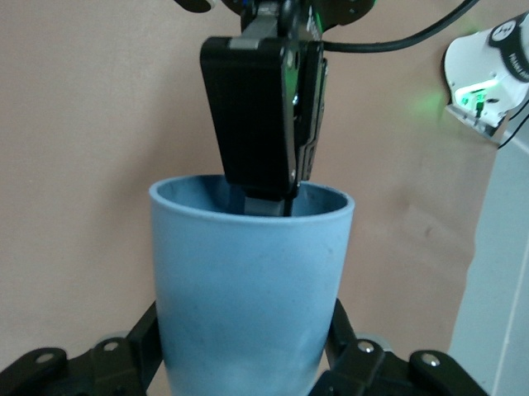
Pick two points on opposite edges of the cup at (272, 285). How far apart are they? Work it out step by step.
Actual span ≈ 6.7 cm
Edges: (155, 285), (338, 285)
Apparent span = 338 - 155 = 183 px
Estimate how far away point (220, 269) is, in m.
0.098
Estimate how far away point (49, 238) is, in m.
0.394
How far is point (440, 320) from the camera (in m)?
0.681
